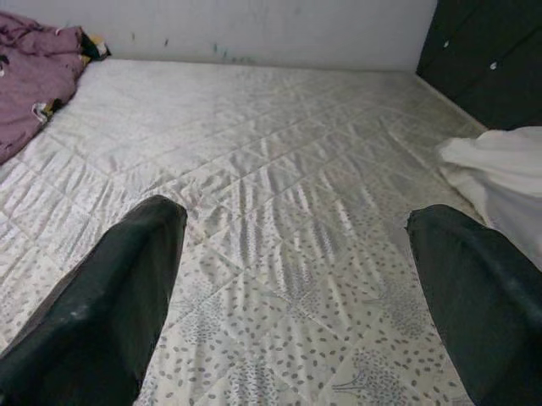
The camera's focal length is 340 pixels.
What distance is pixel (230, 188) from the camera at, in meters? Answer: 0.727
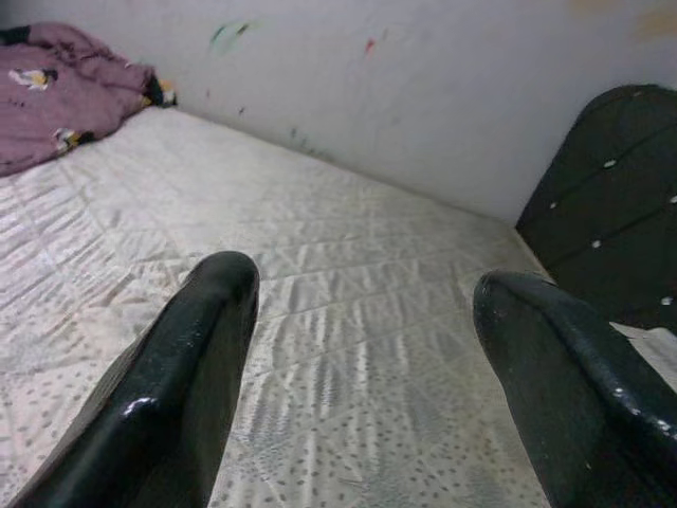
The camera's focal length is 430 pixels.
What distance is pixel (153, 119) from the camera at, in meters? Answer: 1.267
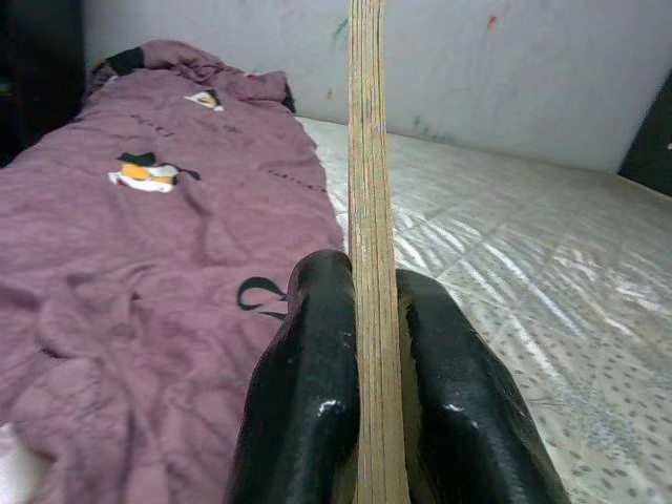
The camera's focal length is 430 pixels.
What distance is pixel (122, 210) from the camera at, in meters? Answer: 0.460
